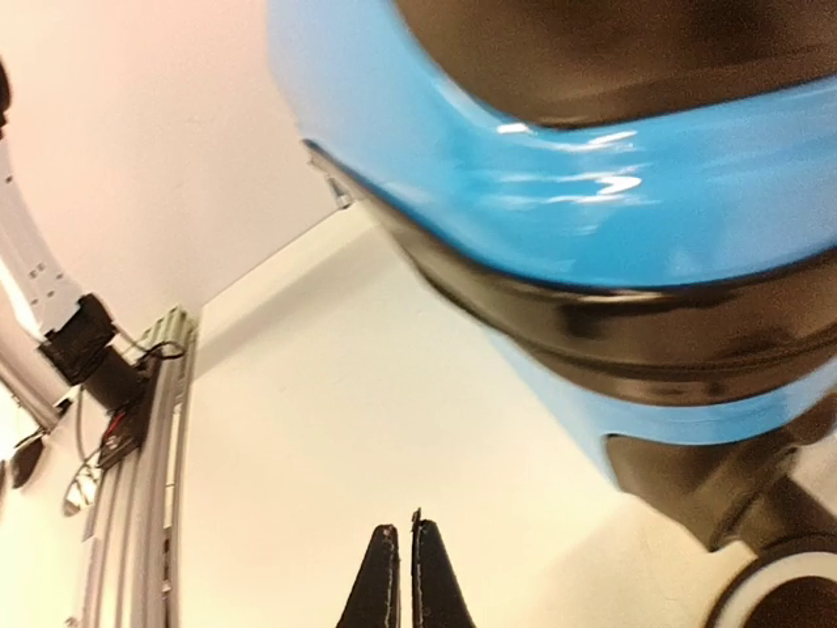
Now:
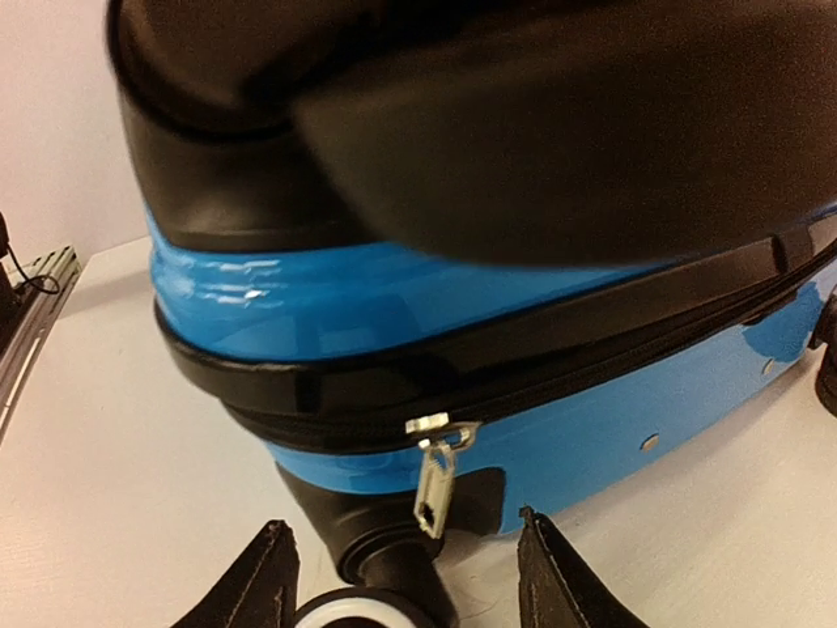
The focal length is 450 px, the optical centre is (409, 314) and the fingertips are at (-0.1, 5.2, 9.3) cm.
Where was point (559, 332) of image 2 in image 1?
out of view
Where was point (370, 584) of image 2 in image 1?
[761, 543]
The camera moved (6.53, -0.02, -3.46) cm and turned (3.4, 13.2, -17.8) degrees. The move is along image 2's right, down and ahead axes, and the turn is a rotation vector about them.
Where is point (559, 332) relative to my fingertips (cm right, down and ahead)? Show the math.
Same point in image 1: out of view, so can't triangulate
Depth ≈ 9.9 cm
Right of the camera = (x − centre x) × depth ÷ focal length = (559 − 409) × 9.9 ÷ 450 = 3.3 cm
Down from the camera = (y − centre y) × depth ÷ focal length = (332 − 314) × 9.9 ÷ 450 = 0.4 cm
Offset = (right, down, depth) − fingertips = (3.3, 0.4, 9.9) − (-0.1, 5.2, 9.3) = (3.4, -4.8, 0.6) cm
Between the fingers? no
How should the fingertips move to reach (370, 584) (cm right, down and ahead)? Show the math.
Same point in image 1: (761, 543)
Lens distortion: too large to triangulate
Depth ≈ 13.0 cm
Right of the camera ≈ -1.3 cm
Down from the camera ≈ 8.9 cm
Offset = (right, down, depth) − fingertips = (-1.3, 8.9, 13.0) − (-0.1, 5.2, 9.3) = (-1.2, 3.7, 3.7) cm
Between the fingers? no
